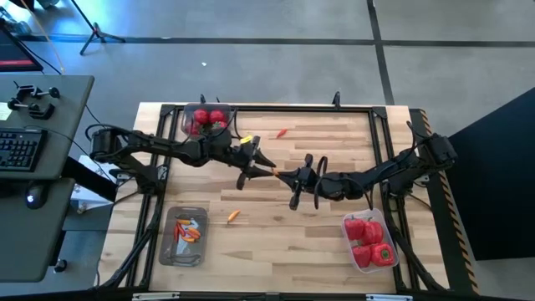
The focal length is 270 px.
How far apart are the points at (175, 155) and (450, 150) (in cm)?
73.6
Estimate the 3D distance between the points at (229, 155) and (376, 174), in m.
0.433
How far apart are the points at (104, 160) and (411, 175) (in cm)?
87.6
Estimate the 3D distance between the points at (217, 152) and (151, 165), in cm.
28.2
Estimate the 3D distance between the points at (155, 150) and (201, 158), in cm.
13.1
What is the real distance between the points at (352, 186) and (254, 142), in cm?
32.9
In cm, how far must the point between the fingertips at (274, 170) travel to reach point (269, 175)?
2.2
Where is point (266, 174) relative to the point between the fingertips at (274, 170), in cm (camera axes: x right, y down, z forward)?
-2.7, 0.9, -1.5
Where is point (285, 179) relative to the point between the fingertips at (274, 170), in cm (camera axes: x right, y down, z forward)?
3.4, 2.6, -0.2
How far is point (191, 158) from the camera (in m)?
0.786
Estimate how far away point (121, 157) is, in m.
0.694
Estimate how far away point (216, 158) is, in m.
0.832
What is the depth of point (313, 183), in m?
0.795
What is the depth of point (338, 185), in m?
0.727
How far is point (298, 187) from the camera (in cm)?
83.9
